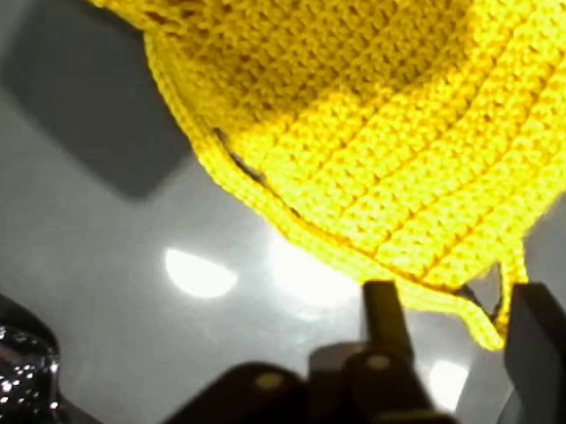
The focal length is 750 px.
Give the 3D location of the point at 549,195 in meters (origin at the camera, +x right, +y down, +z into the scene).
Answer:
(0.121, -0.007, 0.337)

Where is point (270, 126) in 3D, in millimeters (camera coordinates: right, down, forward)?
(-5, -37, 329)

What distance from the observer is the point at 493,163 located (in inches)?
12.86

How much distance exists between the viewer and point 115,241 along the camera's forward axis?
366 mm

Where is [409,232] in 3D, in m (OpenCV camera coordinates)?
(0.057, 0.009, 0.339)

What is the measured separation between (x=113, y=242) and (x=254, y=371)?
0.844ft

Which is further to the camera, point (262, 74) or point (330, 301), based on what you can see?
point (330, 301)

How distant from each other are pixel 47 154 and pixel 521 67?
0.22 meters

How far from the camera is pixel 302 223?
34.1 cm

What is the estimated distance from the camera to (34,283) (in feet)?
1.21

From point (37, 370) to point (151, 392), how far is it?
57 mm

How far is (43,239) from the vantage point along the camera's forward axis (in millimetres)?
365

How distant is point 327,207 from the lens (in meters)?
0.34

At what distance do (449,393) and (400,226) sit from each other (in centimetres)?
9.6

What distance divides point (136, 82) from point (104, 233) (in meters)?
0.07

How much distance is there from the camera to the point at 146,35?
339mm

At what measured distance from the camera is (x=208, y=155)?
34.7cm

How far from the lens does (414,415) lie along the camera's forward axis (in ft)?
0.34

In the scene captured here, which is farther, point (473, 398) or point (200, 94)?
point (473, 398)

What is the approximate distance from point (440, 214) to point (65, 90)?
0.18 m

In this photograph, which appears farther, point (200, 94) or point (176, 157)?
point (176, 157)
